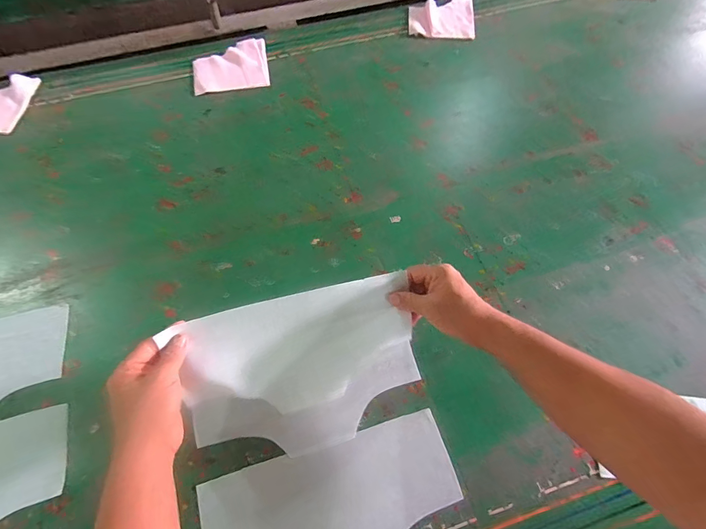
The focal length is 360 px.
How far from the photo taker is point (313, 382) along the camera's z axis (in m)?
0.51

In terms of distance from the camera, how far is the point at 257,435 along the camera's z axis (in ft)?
1.60

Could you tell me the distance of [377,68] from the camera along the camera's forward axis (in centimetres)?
85.5

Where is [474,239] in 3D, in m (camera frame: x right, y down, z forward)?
(0.217, -0.043, 0.648)

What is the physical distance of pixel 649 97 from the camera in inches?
33.07

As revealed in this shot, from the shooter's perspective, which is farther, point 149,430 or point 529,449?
point 529,449

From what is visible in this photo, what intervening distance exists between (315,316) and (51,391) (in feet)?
1.36

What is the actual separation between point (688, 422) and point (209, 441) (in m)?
0.53

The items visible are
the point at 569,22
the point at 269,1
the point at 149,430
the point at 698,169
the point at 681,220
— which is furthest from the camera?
the point at 269,1

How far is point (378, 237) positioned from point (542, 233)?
29.9 cm

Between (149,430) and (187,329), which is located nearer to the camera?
(149,430)

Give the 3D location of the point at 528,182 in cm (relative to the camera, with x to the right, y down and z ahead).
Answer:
(33.9, -15.6, 70.5)

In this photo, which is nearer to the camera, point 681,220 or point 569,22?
point 681,220

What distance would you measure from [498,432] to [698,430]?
0.24m

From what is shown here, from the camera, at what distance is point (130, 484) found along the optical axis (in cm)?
33.5

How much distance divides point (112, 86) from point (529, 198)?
95.3 centimetres

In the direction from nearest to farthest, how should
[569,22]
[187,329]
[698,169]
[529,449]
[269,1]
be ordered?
[187,329]
[529,449]
[698,169]
[569,22]
[269,1]

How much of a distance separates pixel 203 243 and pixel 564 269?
62.5 cm

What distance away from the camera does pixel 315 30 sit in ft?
3.11

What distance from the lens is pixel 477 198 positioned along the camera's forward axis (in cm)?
68.5

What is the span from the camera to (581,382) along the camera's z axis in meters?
0.37

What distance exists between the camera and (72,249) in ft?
2.08

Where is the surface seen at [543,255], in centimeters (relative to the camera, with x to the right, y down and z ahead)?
(33.0, -1.4, 62.9)
